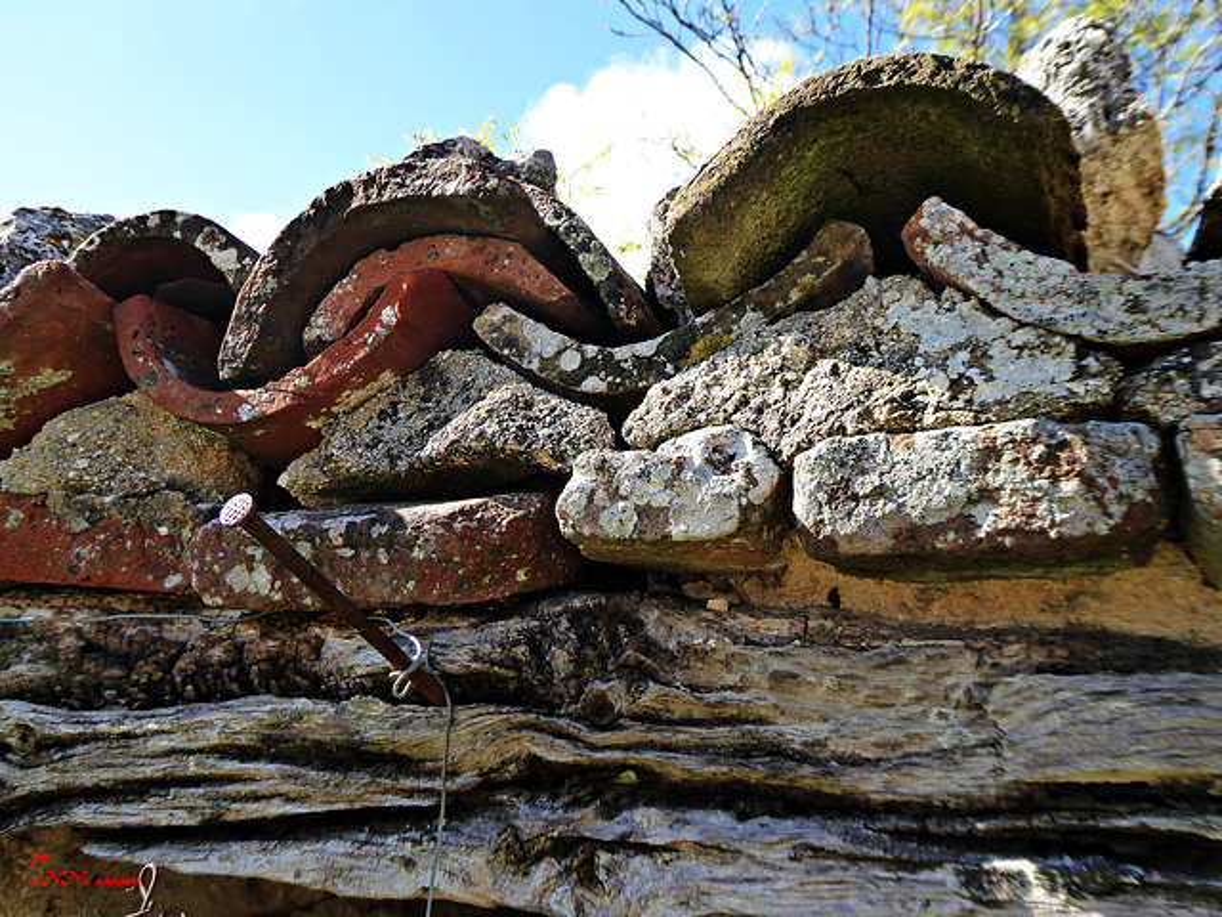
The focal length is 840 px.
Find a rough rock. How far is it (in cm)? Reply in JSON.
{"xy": [879, 373], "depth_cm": 31.9}
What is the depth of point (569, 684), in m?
0.364
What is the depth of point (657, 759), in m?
0.338
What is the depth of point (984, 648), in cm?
31.2
